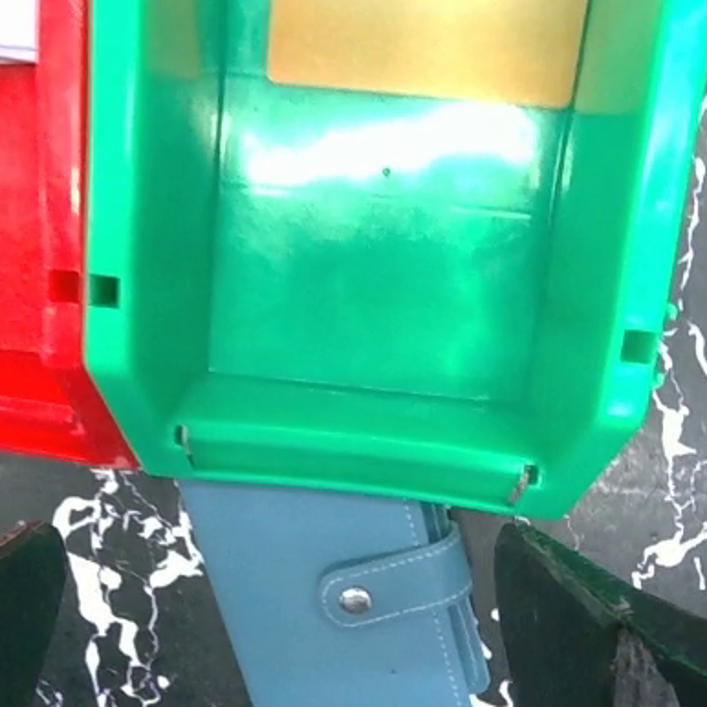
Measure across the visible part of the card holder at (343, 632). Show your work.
True size ~ 8.0 cm
Opposite edges: (224, 621), (469, 576)
Size in pixels = sqrt((469 - 224)**2 + (621 - 576)**2) = 249 px
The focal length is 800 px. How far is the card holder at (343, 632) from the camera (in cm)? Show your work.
Depth = focal length * true size / size in pixels = 800 * 8.0 / 249 = 25.7 cm
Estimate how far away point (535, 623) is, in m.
0.123
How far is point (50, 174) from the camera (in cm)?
16.5
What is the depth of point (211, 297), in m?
0.239
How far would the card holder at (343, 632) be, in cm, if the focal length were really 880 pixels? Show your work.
Depth = focal length * true size / size in pixels = 880 * 8.0 / 249 = 28.3 cm
